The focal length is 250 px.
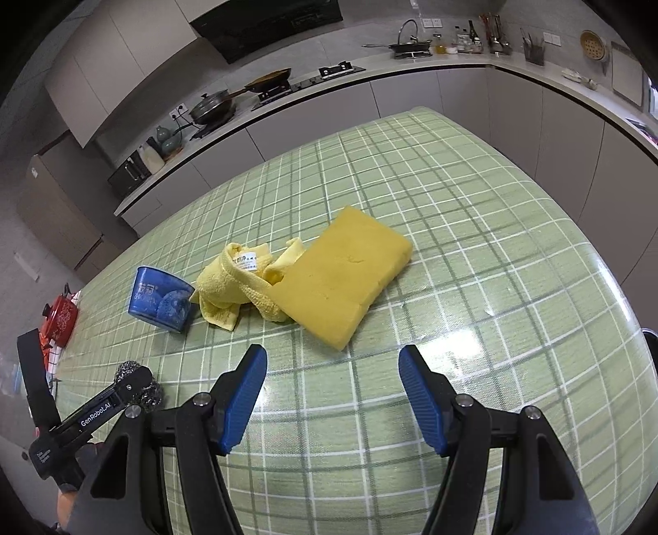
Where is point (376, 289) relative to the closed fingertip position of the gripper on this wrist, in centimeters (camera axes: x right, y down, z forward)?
(3.1, -3.3, 5.0)

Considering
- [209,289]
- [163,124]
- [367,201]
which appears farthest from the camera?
[163,124]

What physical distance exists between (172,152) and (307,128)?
1.131m

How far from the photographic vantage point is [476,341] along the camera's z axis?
15.0 cm

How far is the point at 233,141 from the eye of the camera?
1281 mm

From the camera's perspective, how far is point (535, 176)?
1123 mm

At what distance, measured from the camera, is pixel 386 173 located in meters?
0.287

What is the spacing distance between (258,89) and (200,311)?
1.643 metres

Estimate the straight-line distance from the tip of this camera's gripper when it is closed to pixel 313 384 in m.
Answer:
0.059

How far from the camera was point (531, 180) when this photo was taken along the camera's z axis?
210 millimetres

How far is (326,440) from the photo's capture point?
147 millimetres

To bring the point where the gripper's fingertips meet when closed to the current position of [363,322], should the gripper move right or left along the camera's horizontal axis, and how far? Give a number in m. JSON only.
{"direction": "right", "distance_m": 0.023}

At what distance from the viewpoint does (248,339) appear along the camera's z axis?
215 mm

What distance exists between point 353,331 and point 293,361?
2.14 inches

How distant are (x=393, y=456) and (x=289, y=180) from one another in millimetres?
363

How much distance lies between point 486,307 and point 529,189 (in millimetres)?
164

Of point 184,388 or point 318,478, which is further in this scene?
point 184,388

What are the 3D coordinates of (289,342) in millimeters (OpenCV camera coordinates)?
(-34, 48, 200)

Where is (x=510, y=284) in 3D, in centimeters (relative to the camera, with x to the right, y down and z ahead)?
(13.8, 0.0, 16.1)

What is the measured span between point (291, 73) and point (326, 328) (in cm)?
201.9

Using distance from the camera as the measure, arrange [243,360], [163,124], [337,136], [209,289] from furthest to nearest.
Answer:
[163,124], [337,136], [209,289], [243,360]

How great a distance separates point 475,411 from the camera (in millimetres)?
66

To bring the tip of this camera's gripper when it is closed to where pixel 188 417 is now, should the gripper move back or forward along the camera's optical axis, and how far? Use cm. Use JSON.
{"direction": "back", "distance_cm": 6.6}

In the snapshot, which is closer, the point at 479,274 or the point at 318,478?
the point at 318,478

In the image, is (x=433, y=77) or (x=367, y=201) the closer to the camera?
(x=367, y=201)

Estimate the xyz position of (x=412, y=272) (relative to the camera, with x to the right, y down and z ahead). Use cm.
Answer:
(6.5, -0.9, 19.8)

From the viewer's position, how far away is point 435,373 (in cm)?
8.9
